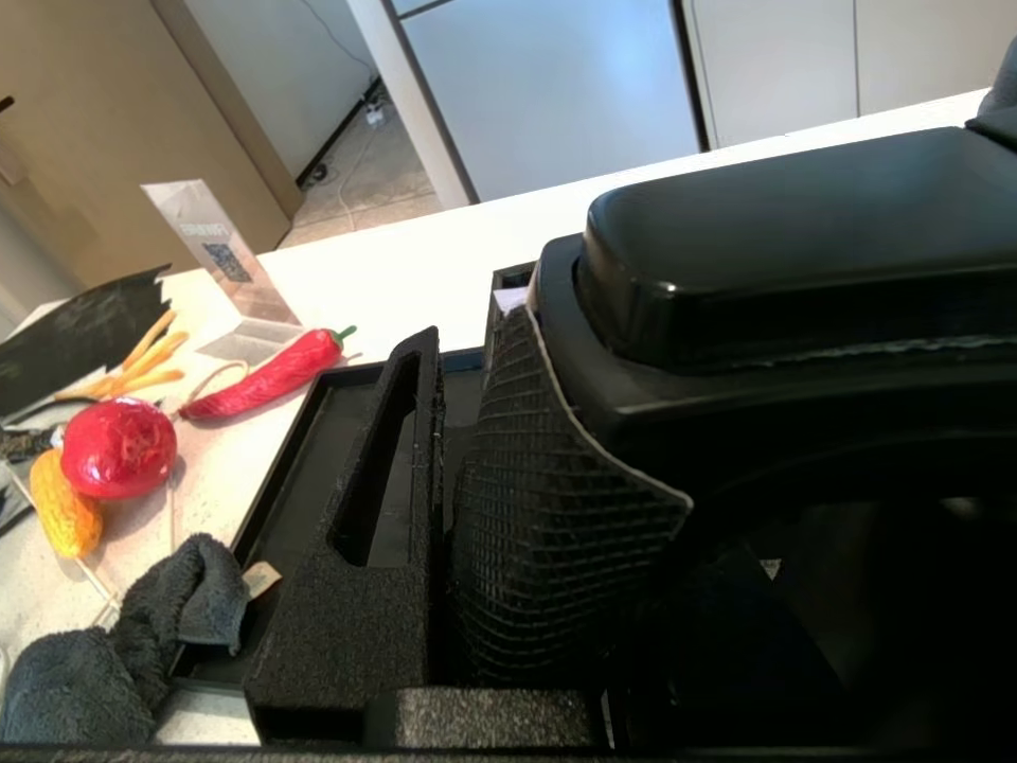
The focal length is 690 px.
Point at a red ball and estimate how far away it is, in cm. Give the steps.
Pixel: (119, 457)
Endpoints: (119, 397), (119, 498)
Span in the image = 498 - 397 = 101 px
Real span ≈ 7.5 cm
Depth = focal length · real span / span in the image = 690 · 7.5 / 101 = 51.2 cm
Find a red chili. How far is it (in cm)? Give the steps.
Pixel: (298, 364)
Endpoints: (205, 419), (355, 328)
Span in the image = √((355 - 205)² + (419 - 328)²) = 175 px
Real span ≈ 14.8 cm
Depth = focal length · real span / span in the image = 690 · 14.8 / 175 = 58.4 cm
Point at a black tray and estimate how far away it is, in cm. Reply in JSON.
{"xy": [302, 475], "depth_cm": 47.3}
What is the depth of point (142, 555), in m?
0.490
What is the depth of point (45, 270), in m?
2.227
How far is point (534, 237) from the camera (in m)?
0.587
